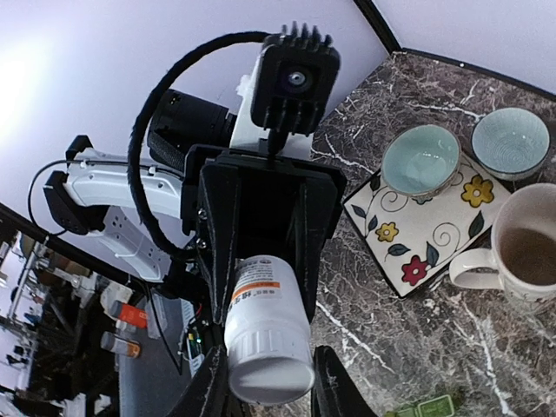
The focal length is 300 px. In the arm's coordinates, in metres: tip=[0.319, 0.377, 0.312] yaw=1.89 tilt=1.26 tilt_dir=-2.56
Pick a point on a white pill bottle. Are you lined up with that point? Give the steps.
White pill bottle: at (267, 332)
Going straight down, the gripper lands at: (270, 360)
Gap right in the picture ≈ 0.007 m
Gap up in the picture ≈ 0.007 m
Picture right, in the arm's axes = (cos(yaw), sin(yaw)) = (cos(1.89), sin(1.89)) = (-0.314, 0.949)
Picture up, in the arm's axes = (-sin(yaw), cos(yaw)) = (-0.949, -0.314)
Move = gap right · picture right + gap up · picture up = 0.007 · (-0.314, 0.949) + 0.007 · (-0.949, -0.314) = (-0.009, 0.004) m
New position = tip + move = (0.319, 0.377) + (-0.009, 0.004) = (0.310, 0.381) m
Length of the move = √((-0.009)² + 0.004²) = 0.010 m
Lined up (within 0.02 m)? 0.010 < 0.02, so yes
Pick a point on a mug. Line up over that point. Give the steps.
Mug: at (519, 262)
Going straight down, the gripper lands at: (270, 360)
Gap right in the picture ≈ 0.137 m
Gap up in the picture ≈ 0.093 m
Picture right, in the arm's axes = (cos(yaw), sin(yaw)) = (cos(1.89), sin(1.89)) = (-0.314, 0.949)
Picture up, in the arm's axes = (-sin(yaw), cos(yaw)) = (-0.949, -0.314)
Move = gap right · picture right + gap up · picture up = 0.137 · (-0.314, 0.949) + 0.093 · (-0.949, -0.314) = (-0.131, 0.101) m
New position = tip + move = (0.319, 0.377) + (-0.131, 0.101) = (0.188, 0.478) m
Length of the move = √((-0.131)² + 0.101²) = 0.165 m
Lined up already (within 0.02 m)? 0.165 ≥ 0.02, so no
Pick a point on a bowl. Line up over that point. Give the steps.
Bowl: at (510, 141)
Going straight down, the gripper lands at: (270, 360)
Gap right in the picture ≈ 0.212 m
Gap up in the picture ≈ 0.249 m
Picture right, in the arm's axes = (cos(yaw), sin(yaw)) = (cos(1.89), sin(1.89)) = (-0.314, 0.949)
Picture up, in the arm's axes = (-sin(yaw), cos(yaw)) = (-0.949, -0.314)
Move = gap right · picture right + gap up · picture up = 0.212 · (-0.314, 0.949) + 0.249 · (-0.949, -0.314) = (-0.303, 0.123) m
New position = tip + move = (0.319, 0.377) + (-0.303, 0.123) = (0.016, 0.500) m
Length of the move = √((-0.303)² + 0.123²) = 0.327 m
Lined up already (within 0.02 m)? 0.327 ≥ 0.02, so no
